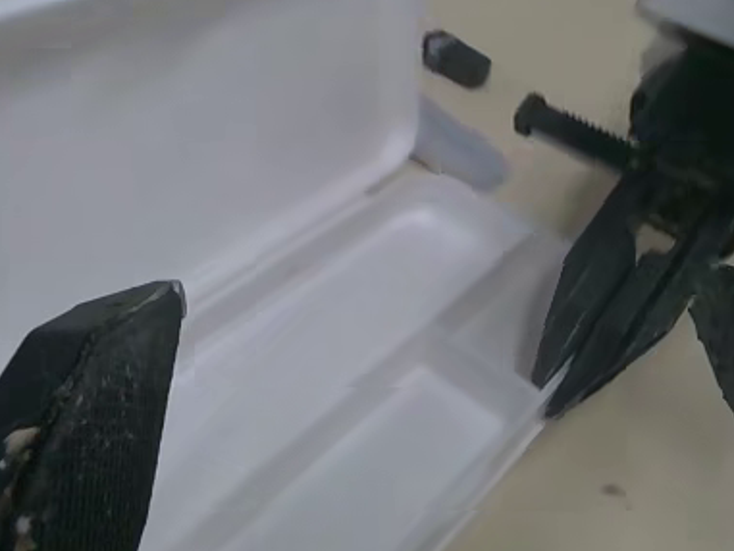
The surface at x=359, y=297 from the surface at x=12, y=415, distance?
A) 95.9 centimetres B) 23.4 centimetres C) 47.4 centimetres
B
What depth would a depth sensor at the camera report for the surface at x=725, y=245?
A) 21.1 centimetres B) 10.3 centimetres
A
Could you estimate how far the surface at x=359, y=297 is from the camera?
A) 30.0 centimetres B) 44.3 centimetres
A
